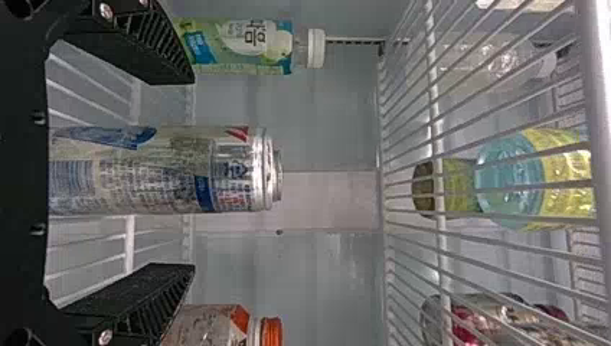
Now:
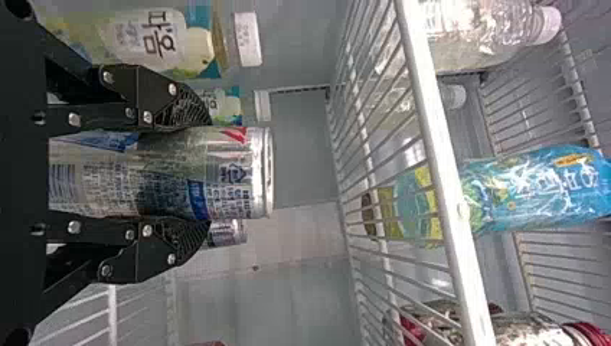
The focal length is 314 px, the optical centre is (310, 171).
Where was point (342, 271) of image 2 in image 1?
[372, 247]
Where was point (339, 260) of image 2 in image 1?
[370, 235]
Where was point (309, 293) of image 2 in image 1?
[333, 265]
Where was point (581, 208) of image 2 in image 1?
out of view
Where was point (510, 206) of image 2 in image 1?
out of view
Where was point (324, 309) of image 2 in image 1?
[348, 284]
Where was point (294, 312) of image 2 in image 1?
[316, 283]
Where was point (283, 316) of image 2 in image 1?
[303, 286]
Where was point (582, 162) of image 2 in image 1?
out of view
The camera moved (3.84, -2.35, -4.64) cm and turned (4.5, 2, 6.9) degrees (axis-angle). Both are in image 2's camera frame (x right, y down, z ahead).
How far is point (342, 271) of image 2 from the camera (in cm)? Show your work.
Same point in image 1: (372, 247)
Lens distortion: small
Without the rotation = (372, 247) rotated by (-4.5, -2, -6.9) degrees = (372, 265)
Parallax in x = 372 - 342 = 30 px
Pixels from centre = 372 - 310 = 62 px
Depth = (focal length * move right - pixels from centre * move ahead) / parallax = (314 * 3.84 - 62 * (-4.64)) / 30 = (1205.76 - (-287.68)) / 30 = 1493.44 / 30 = 49.8 cm
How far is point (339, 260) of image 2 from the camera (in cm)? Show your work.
Same point in image 1: (370, 235)
Lens distortion: small
Without the rotation = (370, 235) rotated by (-4.5, -2, -6.9) degrees = (369, 253)
Parallax in x = 369 - 339 = 30 px
Pixels from centre = 369 - 310 = 59 px
Depth = (focal length * move right - pixels from centre * move ahead) / parallax = (314 * 3.84 - 59 * (-4.64)) / 30 = (1205.76 - (-273.76)) / 30 = 1479.52 / 30 = 49.3 cm
